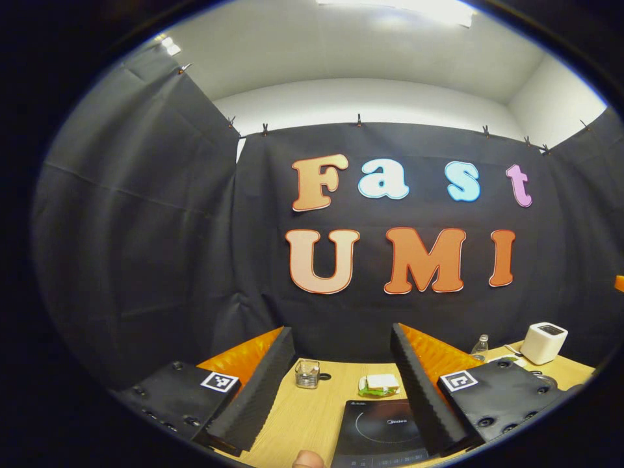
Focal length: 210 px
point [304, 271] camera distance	895 mm
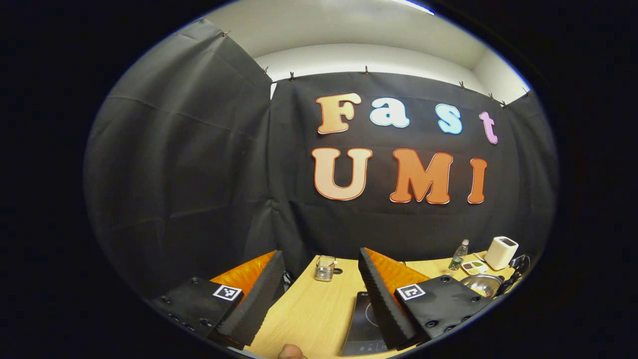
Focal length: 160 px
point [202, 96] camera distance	394 mm
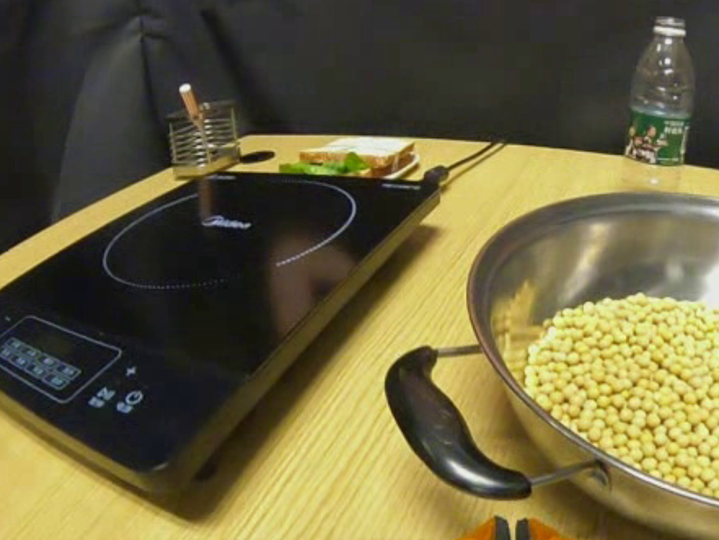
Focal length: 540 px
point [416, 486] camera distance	219 mm
